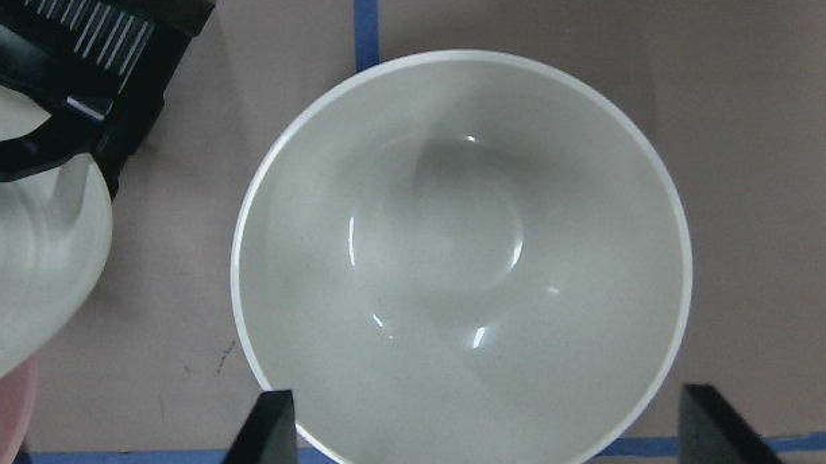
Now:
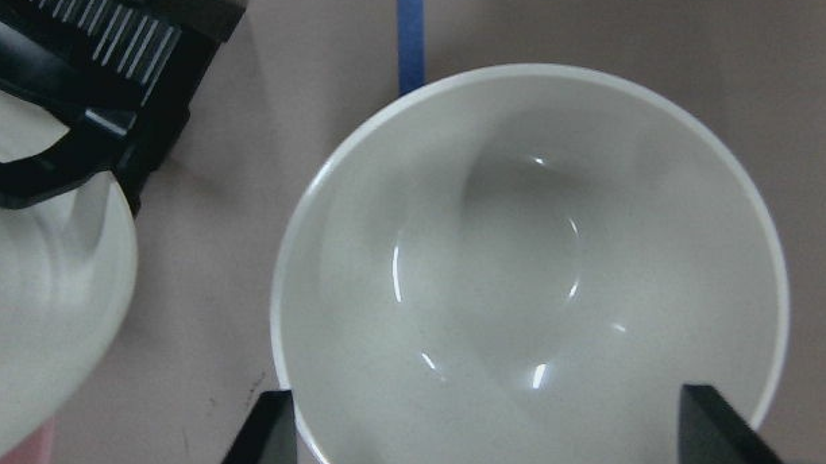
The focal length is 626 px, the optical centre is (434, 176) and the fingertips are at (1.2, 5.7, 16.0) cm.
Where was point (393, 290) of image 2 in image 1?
[350, 261]
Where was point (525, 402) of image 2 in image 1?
[471, 361]
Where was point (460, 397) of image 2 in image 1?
[412, 357]
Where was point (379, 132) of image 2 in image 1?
[327, 111]
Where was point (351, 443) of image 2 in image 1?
[311, 400]
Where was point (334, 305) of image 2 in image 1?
[293, 274]
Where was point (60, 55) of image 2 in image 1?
[44, 49]
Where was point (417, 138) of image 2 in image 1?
[366, 118]
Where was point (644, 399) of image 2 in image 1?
[575, 356]
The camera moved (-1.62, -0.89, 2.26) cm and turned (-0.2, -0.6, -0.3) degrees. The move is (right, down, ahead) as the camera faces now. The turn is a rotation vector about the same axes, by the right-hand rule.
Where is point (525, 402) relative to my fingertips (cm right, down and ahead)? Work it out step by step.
Same point in image 1: (471, 361)
Lens distortion: small
With the camera's turn undone = (471, 361) rotated by (0.2, 0.6, 0.3) degrees = (477, 359)
Shift in x = 477 − 525 = -48 px
Pixels from centre = 477 − 434 = 43 px
Depth = (focal length × move right − pixels from centre × move ahead) ÷ shift = (626 × (-1.62) − 43 × 2.26) ÷ (-48) = (-1014.12 − 97.18) ÷ (-48) = -1111.3 ÷ (-48) = 23.2 cm
Right of the camera = (x − centre x) × depth ÷ focal length = (525 − 434) × 23.2 ÷ 626 = 3.4 cm
Down from the camera = (y − centre y) × depth ÷ focal length = (402 − 176) × 23.2 ÷ 626 = 8.4 cm
Offset = (right, down, depth) − fingertips = (3.4, 8.4, 23.2) − (1.2, 5.7, 16.0) = (2.2, 2.7, 7.2) cm
Would closing now pinch that exact spot? no
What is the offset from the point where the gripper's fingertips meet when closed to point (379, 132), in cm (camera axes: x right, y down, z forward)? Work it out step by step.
Same point in image 1: (327, 111)
Lens distortion: small
With the camera's turn undone = (327, 111) rotated by (0.2, 0.6, 0.3) degrees = (334, 108)
Shift in x = 334 − 379 = -45 px
Pixels from centre = 334 − 434 = -100 px
Depth = (focal length × move right − pixels from centre × move ahead) ÷ shift = (626 × (-1.62) − (-100) × 2.26) ÷ (-45) = (-1014.12 − (-226)) ÷ (-45) = -788.12 ÷ (-45) = 17.5 cm
Right of the camera = (x − centre x) × depth ÷ focal length = (379 − 434) × 17.5 ÷ 626 = -1.5 cm
Down from the camera = (y − centre y) × depth ÷ focal length = (132 − 176) × 17.5 ÷ 626 = -1.2 cm
Offset = (right, down, depth) − fingertips = (-1.5, -1.2, 17.5) − (1.2, 5.7, 16.0) = (-2.7, -6.9, 1.5) cm
Would closing now pinch that exact spot? no
